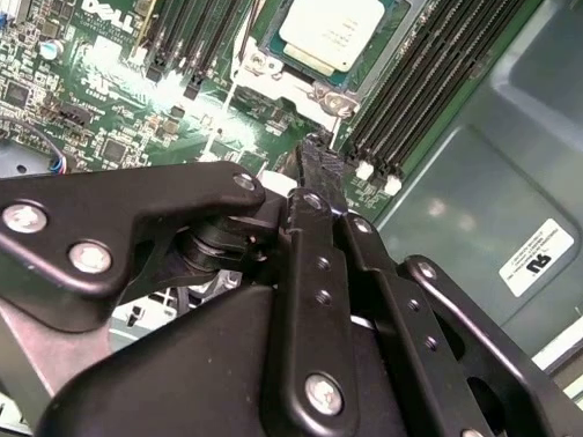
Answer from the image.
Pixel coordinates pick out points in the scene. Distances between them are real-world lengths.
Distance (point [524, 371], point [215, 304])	7 centimetres
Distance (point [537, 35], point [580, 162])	9 centimetres
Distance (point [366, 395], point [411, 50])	20 centimetres
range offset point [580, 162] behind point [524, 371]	7 centimetres
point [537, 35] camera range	23 centimetres
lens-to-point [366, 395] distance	8 centimetres
